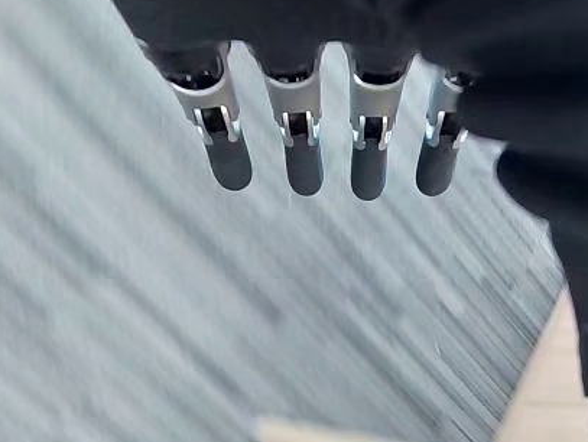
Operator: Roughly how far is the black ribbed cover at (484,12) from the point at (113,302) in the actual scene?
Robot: 25.0in or so.
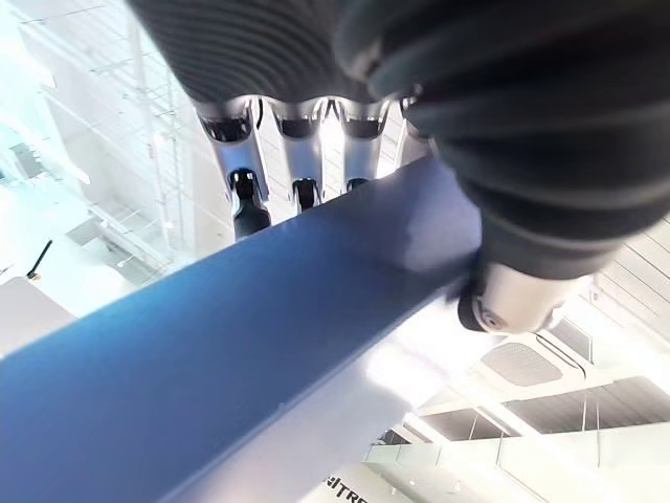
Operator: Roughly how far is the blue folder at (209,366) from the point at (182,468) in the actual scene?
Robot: 0.8in or so.
